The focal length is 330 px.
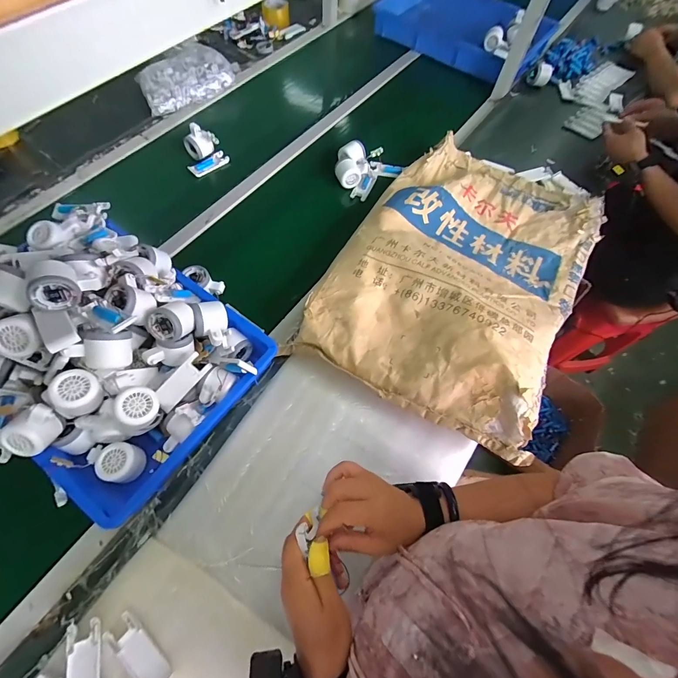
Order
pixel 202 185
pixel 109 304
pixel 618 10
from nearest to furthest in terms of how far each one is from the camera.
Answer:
1. pixel 109 304
2. pixel 202 185
3. pixel 618 10

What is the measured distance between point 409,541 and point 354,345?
323 mm

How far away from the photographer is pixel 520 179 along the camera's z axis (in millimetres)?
894

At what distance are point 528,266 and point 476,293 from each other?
0.853ft

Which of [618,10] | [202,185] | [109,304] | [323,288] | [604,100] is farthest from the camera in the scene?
[618,10]

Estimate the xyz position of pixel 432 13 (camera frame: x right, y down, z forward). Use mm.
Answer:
(344, -1203, 1230)

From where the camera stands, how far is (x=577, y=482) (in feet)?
1.151

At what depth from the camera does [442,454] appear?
62.7 centimetres

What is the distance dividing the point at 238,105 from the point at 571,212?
1.039m

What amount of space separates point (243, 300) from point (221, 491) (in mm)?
393

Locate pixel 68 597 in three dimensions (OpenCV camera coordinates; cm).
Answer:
(-39.2, 37.4, 48.3)

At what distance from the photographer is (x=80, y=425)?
1.711ft

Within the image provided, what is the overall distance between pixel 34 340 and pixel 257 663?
49.5 cm

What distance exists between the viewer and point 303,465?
58.7cm

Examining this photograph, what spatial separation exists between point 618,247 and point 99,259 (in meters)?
1.221

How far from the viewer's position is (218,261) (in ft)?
2.530

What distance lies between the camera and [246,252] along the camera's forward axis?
80.2cm

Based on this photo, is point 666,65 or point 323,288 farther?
point 666,65

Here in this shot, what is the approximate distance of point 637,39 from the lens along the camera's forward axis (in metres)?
1.172

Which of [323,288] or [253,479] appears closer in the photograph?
[253,479]

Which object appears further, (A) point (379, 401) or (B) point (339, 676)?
(A) point (379, 401)

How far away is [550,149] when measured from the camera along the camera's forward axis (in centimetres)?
104.0

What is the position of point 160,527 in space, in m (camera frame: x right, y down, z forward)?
(-0.280, 0.297, 0.523)
